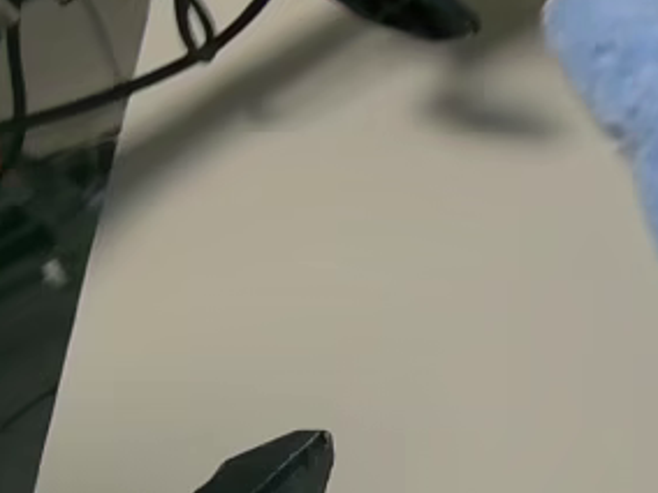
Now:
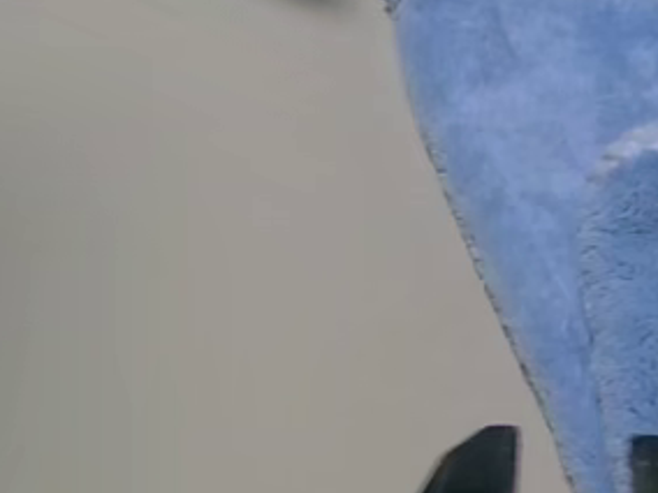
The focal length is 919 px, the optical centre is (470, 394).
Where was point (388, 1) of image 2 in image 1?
[620, 143]
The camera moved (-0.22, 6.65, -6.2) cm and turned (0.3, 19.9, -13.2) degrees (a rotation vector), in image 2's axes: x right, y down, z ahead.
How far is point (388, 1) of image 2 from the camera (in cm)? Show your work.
In image 1: (620, 143)
Lens distortion: small
With the camera's turn undone = (620, 143) rotated by (-0.3, -19.9, 13.2) degrees = (353, 154)
Disparity in y = 154 - 1 = 153 px
Pixels from centre = 154 - 394 = -240 px
Depth = (focal length × move down - pixels from centre × move ahead) / disparity = (919 × 6.65 - (-240) × (-6.2)) / 153 = (6111.35 - 1488) / 153 = 4623.35 / 153 = 30.2 cm
